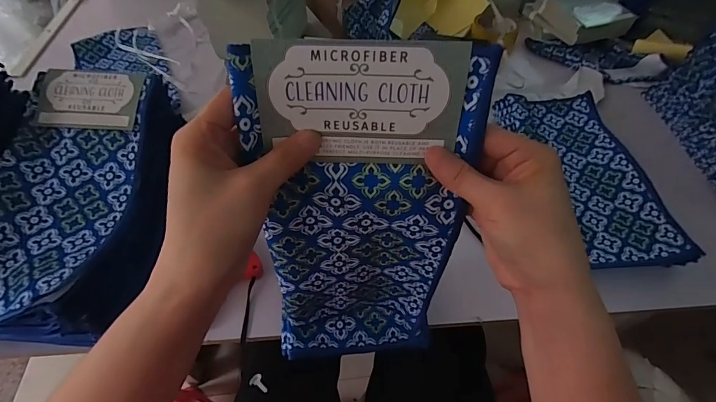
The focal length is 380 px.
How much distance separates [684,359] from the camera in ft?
3.810

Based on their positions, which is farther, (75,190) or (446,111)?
(75,190)

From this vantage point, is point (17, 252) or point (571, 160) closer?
point (17, 252)

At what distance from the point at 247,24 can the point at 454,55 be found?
497 millimetres

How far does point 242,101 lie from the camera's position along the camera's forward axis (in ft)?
0.701

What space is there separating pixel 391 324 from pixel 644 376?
57.1cm

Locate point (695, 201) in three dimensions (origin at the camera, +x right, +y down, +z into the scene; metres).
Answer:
(0.532, 0.000, 0.599)

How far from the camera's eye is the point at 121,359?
7.66 inches

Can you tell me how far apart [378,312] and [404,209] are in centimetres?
20.2

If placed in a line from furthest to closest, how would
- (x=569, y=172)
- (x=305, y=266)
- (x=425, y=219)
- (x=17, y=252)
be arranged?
(x=569, y=172), (x=17, y=252), (x=305, y=266), (x=425, y=219)

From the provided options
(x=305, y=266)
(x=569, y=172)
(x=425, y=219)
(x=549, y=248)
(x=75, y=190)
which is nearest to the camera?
(x=549, y=248)

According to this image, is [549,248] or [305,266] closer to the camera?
[549,248]

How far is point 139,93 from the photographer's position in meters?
0.438

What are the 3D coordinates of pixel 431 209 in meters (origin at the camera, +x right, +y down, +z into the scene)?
(0.050, 0.005, 0.256)

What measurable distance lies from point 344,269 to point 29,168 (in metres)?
0.369

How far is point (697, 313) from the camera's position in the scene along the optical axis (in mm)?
1165

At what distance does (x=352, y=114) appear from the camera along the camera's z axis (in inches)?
8.95

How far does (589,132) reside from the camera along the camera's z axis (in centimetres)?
58.3

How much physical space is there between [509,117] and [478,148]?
15.70 inches

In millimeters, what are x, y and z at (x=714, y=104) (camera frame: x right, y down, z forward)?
(549, -149, 584)

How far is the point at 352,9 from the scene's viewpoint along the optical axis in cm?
71.8

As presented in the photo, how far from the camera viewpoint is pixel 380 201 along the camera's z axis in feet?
0.826

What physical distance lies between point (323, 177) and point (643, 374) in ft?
2.478
